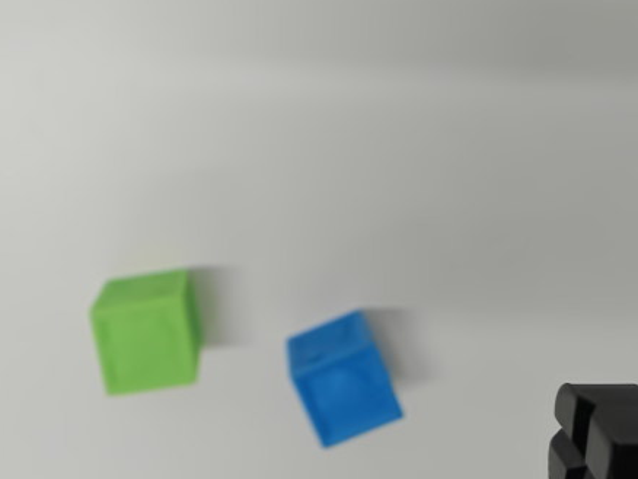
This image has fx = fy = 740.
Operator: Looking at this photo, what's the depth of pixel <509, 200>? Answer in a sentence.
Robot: Its depth is about 475 millimetres.
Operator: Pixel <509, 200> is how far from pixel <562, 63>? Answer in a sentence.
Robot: My estimate is 89 millimetres.
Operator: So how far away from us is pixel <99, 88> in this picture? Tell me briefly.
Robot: Estimated at 434 millimetres.
